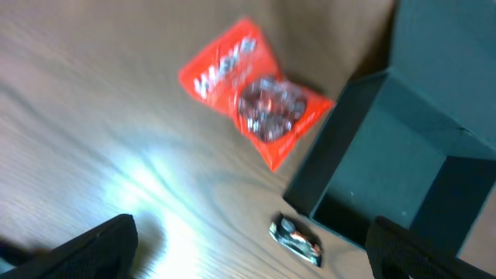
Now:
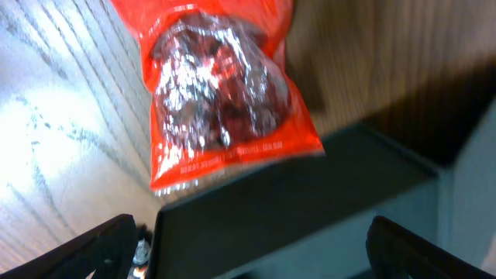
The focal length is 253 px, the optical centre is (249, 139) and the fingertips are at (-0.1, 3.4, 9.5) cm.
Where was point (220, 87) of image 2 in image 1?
[271, 107]
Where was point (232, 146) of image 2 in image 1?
[292, 127]
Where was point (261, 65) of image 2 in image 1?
[281, 87]
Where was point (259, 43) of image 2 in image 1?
[274, 81]
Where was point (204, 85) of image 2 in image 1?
[264, 112]
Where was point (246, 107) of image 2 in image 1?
[287, 108]
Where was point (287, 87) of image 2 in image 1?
[299, 88]
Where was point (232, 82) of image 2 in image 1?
[274, 102]
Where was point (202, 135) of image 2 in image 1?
[277, 131]
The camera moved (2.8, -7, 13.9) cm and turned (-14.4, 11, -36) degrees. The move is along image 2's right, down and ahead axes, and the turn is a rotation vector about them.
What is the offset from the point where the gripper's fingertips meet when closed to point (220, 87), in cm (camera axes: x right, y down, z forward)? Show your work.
In image 1: (271, 107)
Lens distortion: small
With the camera's turn undone = (271, 107) rotated by (14.4, -11, 36) degrees = (261, 49)
Disparity in x = 261 − 220 = 41 px
Pixels from centre = 261 − 249 = 12 px
Depth = (focal length × move right − pixels from centre × move ahead) ÷ disparity = (253 × 2.8 − 12 × 13.9) ÷ 41 = (708.4 − 166.8) ÷ 41 = 541.6 ÷ 41 = 13.2 cm
Right of the camera = (x − centre x) × depth ÷ focal length = (220 − 249) × 13.2 ÷ 253 = -1.5 cm
Down from the camera = (y − centre y) × depth ÷ focal length = (87 − 139) × 13.2 ÷ 253 = -2.7 cm
From the fingertips = (right, down, depth) − fingertips = (-1.5, -2.7, 13.2) − (-0.1, 3.4, 9.5) = (-1.4, -6.1, 3.7) cm
Between the fingers? no
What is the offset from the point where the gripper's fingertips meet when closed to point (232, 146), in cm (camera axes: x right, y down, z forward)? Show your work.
In image 1: (292, 127)
Lens distortion: small
With the camera's turn undone = (292, 127) rotated by (14.4, -11, 36) degrees = (265, 80)
Disparity in y = 80 − 146 = -66 px
Pixels from centre = 80 − 139 = -59 px
Depth = (focal length × move down − pixels from centre × move ahead) ÷ disparity = (253 × (-7) − (-59) × 13.9) ÷ (-66) = (-1771 − (-820.1)) ÷ (-66) = -950.9 ÷ (-66) = 14.4 cm
Right of the camera = (x − centre x) × depth ÷ focal length = (232 − 249) × 14.4 ÷ 253 = -1.0 cm
Down from the camera = (y − centre y) × depth ÷ focal length = (146 − 139) × 14.4 ÷ 253 = 0.4 cm
From the fingertips = (right, down, depth) − fingertips = (-1.0, 0.4, 14.4) − (-0.1, 3.4, 9.5) = (-0.9, -3.0, 4.9) cm
Between the fingers? no
